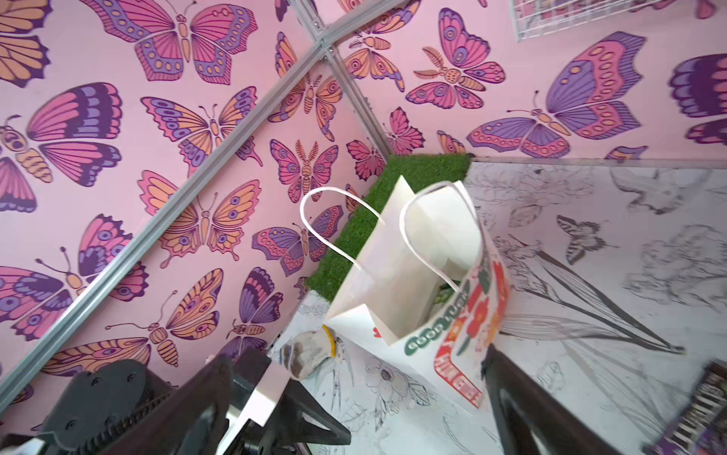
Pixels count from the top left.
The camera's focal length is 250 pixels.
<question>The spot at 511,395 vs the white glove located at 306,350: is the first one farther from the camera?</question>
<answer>no</answer>
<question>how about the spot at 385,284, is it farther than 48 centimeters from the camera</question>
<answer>no</answer>
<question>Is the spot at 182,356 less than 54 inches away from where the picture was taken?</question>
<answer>yes</answer>
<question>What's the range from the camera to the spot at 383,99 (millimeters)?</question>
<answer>approx. 744 millimeters</answer>
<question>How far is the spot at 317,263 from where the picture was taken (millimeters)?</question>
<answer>approx. 820 millimeters</answer>
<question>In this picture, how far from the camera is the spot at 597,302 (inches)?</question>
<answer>approx. 14.8 inches</answer>
